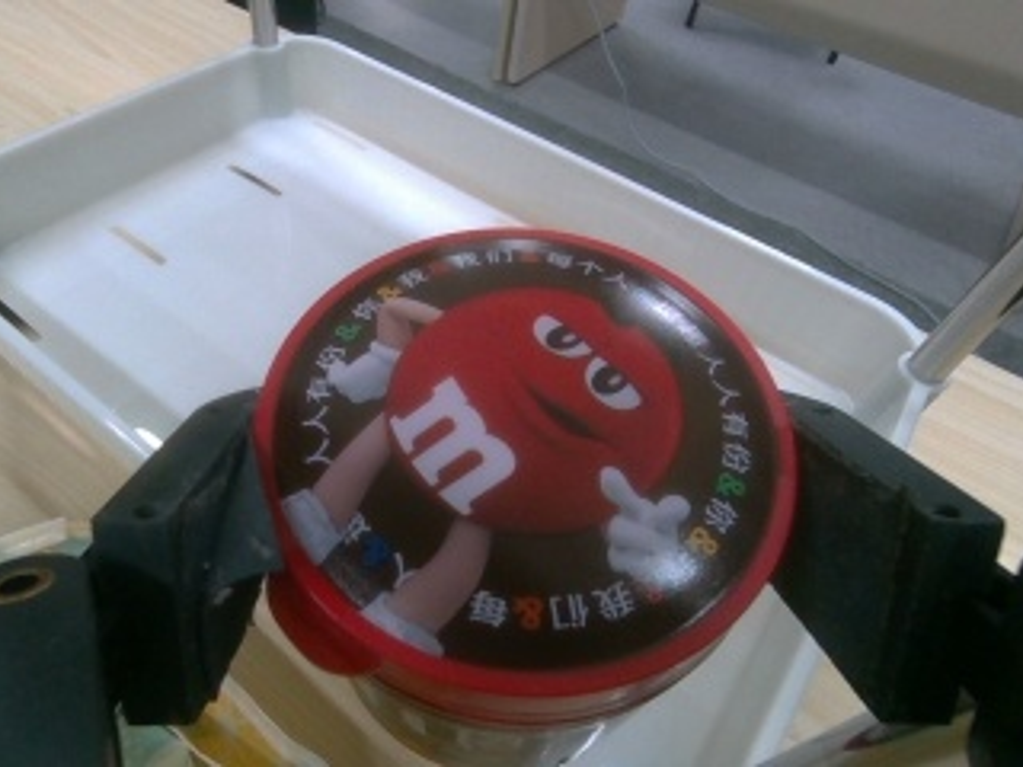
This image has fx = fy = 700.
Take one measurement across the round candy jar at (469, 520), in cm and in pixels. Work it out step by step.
Physical size ≈ 6.7 cm
Endpoints: (323, 667), (696, 294)
Apparent size = √((696 − 323)² + (667 − 294)²) = 528 px
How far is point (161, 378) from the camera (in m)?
0.244
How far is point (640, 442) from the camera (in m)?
0.081
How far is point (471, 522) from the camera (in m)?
0.075
